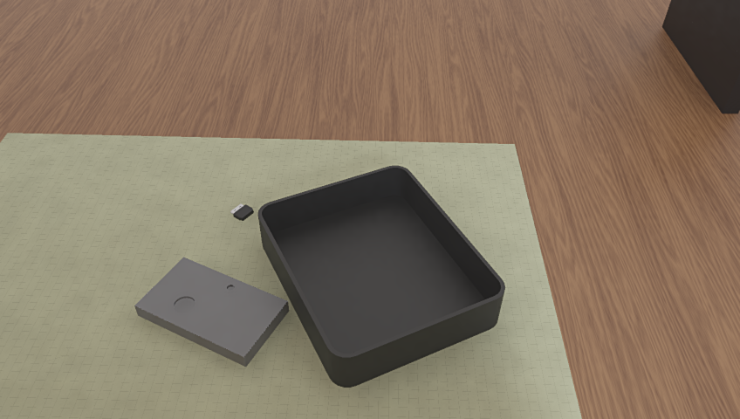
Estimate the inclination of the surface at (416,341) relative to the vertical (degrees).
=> 0
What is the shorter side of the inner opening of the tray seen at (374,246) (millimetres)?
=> 272
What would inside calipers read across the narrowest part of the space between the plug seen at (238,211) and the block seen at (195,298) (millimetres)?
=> 132
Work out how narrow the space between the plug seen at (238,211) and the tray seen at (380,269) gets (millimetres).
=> 60
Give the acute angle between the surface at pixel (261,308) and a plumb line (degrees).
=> 90
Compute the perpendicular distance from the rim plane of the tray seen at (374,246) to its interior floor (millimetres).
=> 66
